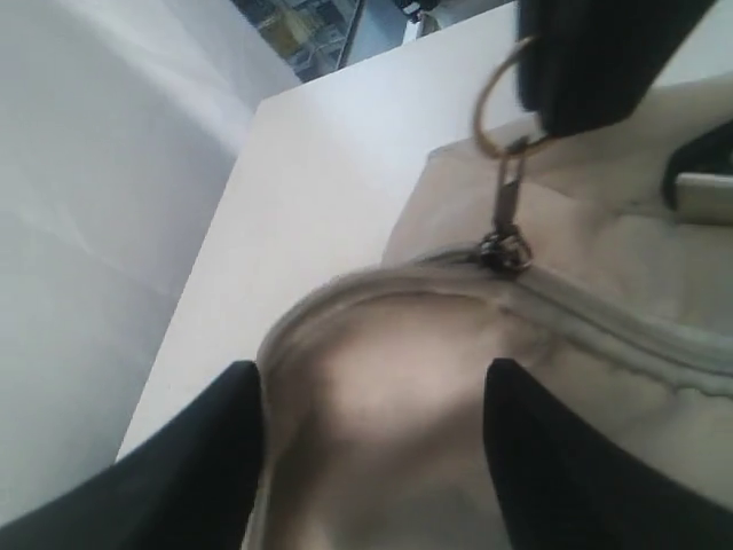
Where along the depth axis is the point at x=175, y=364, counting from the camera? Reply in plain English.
The point at x=175, y=364 is at a depth of 53.4 cm.
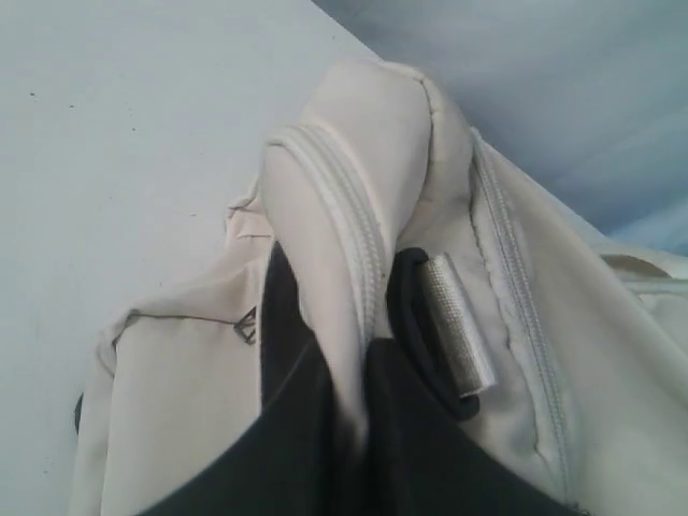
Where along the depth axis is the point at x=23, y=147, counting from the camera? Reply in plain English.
The point at x=23, y=147 is at a depth of 27.4 cm.
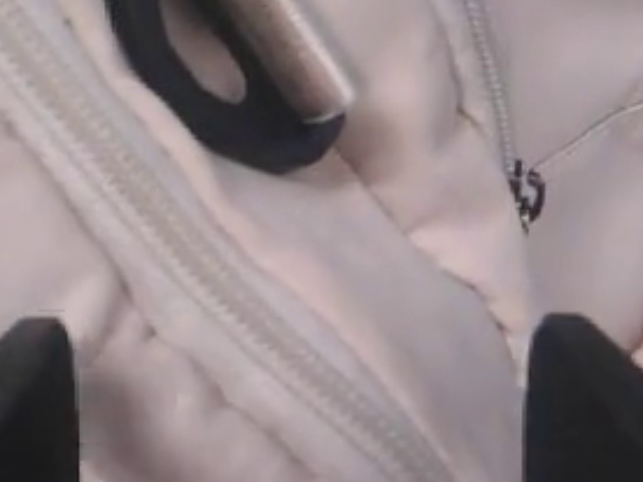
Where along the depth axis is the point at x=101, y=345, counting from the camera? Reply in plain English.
The point at x=101, y=345 is at a depth of 14.3 cm.
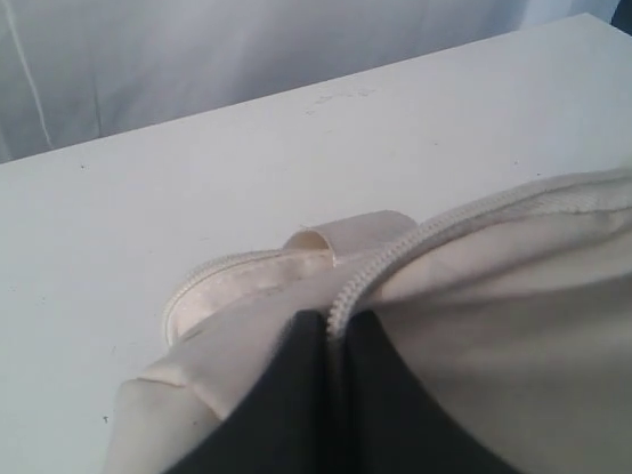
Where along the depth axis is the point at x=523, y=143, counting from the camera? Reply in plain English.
The point at x=523, y=143 is at a depth of 55.0 cm.
